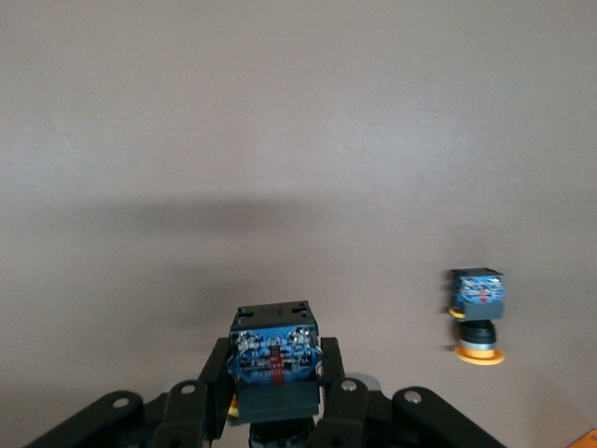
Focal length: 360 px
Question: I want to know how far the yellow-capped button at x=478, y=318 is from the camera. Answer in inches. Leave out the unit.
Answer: 12

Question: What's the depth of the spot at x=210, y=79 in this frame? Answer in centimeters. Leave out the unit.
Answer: 31

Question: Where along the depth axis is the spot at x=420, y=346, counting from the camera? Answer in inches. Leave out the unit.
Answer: 13

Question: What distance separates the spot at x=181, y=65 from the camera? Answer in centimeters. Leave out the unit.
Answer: 31

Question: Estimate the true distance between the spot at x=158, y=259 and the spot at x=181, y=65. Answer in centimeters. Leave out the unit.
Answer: 17

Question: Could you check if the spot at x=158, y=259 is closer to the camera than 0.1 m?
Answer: no

